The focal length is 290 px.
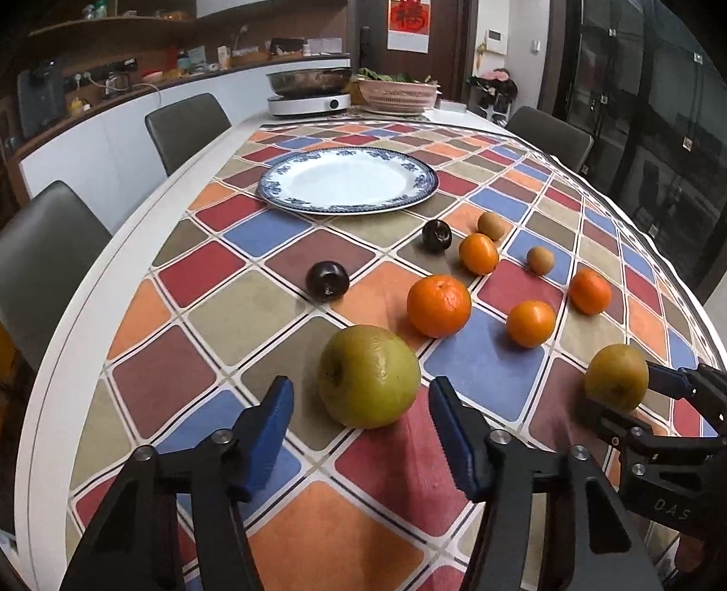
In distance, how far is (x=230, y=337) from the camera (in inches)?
6.72

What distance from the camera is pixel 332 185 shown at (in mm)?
318

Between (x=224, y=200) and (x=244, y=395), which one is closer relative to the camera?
(x=244, y=395)

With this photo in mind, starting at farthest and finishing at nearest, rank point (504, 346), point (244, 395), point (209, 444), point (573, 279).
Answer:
point (573, 279) > point (504, 346) > point (244, 395) > point (209, 444)

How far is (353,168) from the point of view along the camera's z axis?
357 millimetres

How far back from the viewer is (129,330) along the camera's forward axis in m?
0.168

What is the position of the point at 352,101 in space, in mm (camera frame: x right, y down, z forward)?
(-35, -620, 763)

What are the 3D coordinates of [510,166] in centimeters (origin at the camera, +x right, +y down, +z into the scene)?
(27.0, -24.1, 44.0)

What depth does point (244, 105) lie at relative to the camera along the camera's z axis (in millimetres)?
1475

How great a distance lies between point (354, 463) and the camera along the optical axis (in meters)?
0.120

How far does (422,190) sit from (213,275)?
0.737ft

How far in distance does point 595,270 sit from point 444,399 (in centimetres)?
27.0

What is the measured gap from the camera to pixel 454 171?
0.380 m

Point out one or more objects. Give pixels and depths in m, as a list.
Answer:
- green-yellow pear (369,377): 0.110 m
- desk (131,253): 0.240 m
- blue-rimmed plate (271,181): 0.313 m

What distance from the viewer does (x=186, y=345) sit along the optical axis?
164 millimetres

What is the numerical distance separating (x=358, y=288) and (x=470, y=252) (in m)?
0.089

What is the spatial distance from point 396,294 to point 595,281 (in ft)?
0.547

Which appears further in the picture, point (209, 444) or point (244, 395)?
point (244, 395)
